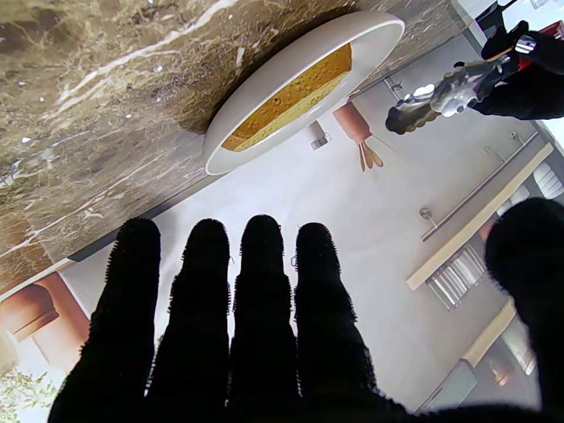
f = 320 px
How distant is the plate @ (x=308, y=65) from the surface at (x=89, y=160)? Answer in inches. 7.2 inches
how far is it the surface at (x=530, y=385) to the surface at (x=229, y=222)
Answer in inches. 30.7 inches
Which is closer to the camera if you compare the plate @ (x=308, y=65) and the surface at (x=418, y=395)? the plate @ (x=308, y=65)
